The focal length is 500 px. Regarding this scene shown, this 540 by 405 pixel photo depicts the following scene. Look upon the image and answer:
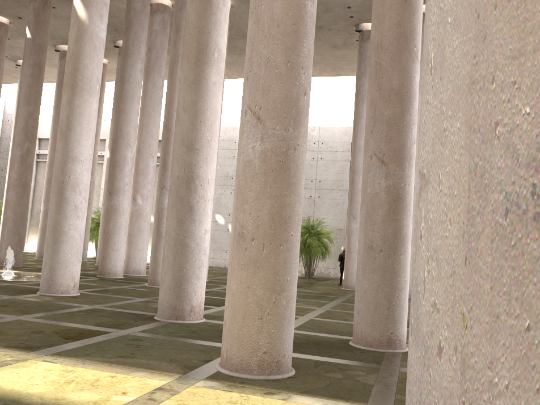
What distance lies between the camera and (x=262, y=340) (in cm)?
528

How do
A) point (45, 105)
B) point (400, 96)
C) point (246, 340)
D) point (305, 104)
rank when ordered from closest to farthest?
point (246, 340)
point (305, 104)
point (400, 96)
point (45, 105)

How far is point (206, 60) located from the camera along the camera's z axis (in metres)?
8.90

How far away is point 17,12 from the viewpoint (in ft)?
70.6

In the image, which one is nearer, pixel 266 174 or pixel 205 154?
pixel 266 174

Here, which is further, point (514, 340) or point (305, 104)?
point (305, 104)

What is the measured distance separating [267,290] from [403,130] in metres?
3.61

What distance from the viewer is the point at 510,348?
102 cm

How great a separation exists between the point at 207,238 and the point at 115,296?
380 cm

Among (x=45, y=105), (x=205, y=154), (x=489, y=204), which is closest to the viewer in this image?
(x=489, y=204)

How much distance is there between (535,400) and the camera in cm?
98

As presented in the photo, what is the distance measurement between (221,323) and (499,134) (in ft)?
26.4

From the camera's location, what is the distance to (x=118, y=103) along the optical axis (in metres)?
17.1

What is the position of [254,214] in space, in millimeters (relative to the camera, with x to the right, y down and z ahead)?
(-168, 131, 5418)

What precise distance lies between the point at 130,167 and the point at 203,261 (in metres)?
9.29

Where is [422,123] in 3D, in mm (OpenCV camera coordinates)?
(419, -217, 1374)

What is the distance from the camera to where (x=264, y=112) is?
217 inches

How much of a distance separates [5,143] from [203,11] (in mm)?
29758

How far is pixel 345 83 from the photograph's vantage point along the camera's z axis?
27836mm

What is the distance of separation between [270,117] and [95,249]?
82.9 feet

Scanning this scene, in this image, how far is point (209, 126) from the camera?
8.87m

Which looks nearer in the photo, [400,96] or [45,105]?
[400,96]

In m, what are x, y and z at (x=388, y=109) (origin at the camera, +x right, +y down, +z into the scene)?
(1.79, -1.41, 7.58)
